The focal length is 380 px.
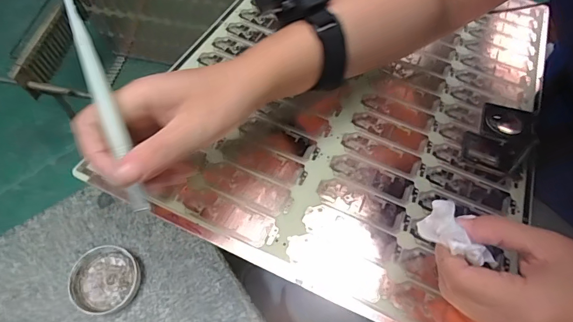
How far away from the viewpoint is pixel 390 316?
273 millimetres

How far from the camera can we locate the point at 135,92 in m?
0.23

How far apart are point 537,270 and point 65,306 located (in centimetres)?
36.7

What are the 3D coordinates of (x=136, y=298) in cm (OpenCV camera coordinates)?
(-13.4, 12.3, 34.3)

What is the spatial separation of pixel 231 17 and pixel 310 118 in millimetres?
171

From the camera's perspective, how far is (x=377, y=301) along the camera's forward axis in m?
0.28

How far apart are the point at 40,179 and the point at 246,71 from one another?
90.5 centimetres

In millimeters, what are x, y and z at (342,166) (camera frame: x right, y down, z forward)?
(50, 5, 344)

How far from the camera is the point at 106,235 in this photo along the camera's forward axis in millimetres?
364

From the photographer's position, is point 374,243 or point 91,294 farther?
point 91,294

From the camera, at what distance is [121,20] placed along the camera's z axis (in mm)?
914

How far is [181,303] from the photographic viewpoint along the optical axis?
34.1 cm

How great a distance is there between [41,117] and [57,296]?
32.33 inches

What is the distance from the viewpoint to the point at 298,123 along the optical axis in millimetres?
366

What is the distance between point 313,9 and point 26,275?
1.124ft

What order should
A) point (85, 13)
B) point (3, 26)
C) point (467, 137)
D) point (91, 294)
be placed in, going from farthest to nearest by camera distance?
point (3, 26) > point (85, 13) > point (467, 137) > point (91, 294)

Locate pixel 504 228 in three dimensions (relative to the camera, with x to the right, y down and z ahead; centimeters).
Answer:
(14.0, 4.4, 24.7)

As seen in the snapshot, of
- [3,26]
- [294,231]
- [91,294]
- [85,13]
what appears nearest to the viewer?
[294,231]

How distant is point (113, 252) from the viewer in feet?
1.16

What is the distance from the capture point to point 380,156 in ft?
1.16

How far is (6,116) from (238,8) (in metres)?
0.83

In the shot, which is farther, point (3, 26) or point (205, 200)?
point (3, 26)

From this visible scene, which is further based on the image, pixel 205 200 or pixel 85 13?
pixel 85 13
